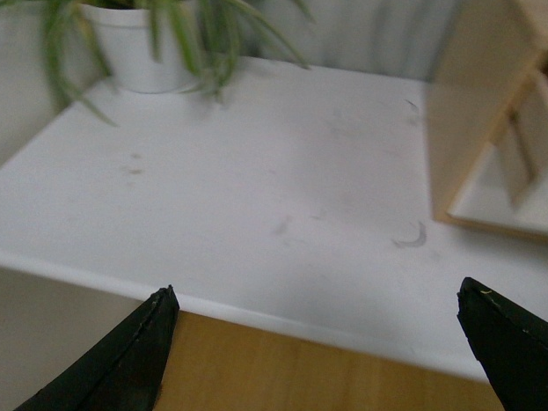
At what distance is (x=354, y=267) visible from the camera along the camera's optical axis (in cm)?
36.2

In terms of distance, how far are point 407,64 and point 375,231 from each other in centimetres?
33.5

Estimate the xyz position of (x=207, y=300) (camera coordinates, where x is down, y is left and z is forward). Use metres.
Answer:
(0.088, 0.062, 0.325)

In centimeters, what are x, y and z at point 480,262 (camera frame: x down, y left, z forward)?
(6.1, -21.9, 36.8)

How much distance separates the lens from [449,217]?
0.375 metres

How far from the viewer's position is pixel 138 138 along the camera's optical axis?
49.6cm

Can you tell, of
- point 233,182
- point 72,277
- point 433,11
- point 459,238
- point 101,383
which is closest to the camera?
point 101,383

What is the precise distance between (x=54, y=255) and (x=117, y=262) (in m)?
0.064

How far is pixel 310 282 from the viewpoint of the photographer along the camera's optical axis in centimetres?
34.8

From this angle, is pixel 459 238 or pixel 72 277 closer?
pixel 72 277

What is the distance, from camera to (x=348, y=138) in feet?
1.707

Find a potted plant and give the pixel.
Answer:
[143, 35]

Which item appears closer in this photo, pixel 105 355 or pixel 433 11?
pixel 105 355

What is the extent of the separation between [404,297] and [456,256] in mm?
83

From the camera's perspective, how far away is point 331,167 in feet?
1.558

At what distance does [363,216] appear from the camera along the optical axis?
0.412m

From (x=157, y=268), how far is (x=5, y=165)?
27.0cm

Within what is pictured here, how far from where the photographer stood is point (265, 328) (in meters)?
0.319
